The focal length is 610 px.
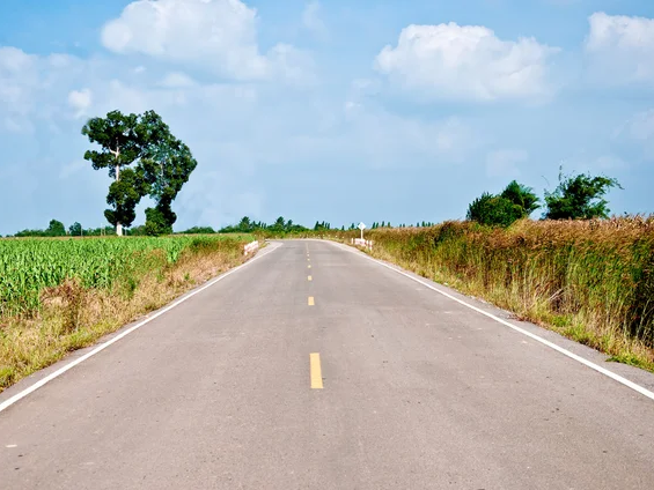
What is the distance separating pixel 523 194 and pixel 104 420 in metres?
45.2

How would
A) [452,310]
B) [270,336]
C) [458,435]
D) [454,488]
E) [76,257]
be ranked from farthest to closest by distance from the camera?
[76,257] → [452,310] → [270,336] → [458,435] → [454,488]

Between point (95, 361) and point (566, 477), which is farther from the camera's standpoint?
point (95, 361)

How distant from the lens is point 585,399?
6753 mm

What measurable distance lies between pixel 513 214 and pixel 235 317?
72.5ft

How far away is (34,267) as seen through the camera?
1521 centimetres

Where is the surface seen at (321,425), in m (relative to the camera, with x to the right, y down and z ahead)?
(-0.05, 1.73, 5.83)

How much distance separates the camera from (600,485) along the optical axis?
4.44 metres

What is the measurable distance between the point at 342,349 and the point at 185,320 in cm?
489

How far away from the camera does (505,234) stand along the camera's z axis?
20636mm

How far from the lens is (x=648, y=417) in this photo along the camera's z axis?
606 cm

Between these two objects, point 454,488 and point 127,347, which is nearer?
point 454,488

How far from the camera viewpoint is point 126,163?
7503 cm

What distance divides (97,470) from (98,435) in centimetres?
95

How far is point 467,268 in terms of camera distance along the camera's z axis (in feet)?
77.8

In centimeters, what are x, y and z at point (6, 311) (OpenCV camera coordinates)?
(-670, 139, 1282)

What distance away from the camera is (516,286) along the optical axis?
52.2 feet

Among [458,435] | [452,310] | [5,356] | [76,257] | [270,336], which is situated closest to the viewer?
[458,435]

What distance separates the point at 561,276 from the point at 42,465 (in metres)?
13.1

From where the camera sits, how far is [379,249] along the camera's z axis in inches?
1856

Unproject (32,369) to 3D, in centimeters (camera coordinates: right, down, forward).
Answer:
(-416, 176, 866)

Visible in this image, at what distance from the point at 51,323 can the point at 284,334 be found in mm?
4611

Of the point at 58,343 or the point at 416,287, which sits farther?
the point at 416,287
